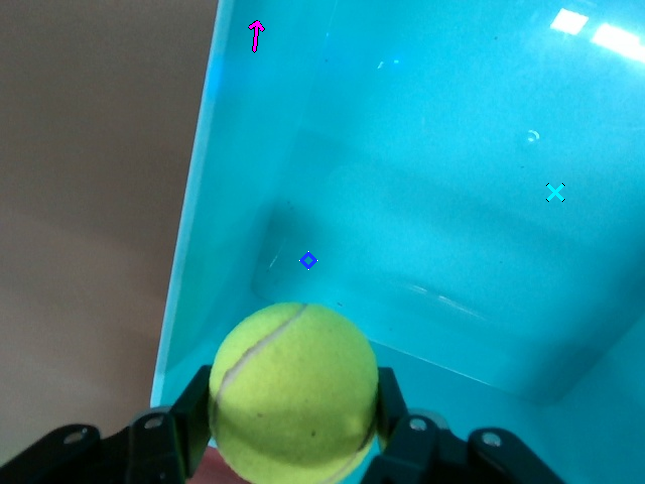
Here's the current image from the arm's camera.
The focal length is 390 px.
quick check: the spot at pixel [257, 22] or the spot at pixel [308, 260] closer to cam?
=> the spot at pixel [257, 22]
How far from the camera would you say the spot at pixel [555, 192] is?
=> 7.9 in
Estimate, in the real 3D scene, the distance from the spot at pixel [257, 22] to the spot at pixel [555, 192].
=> 6.7 in
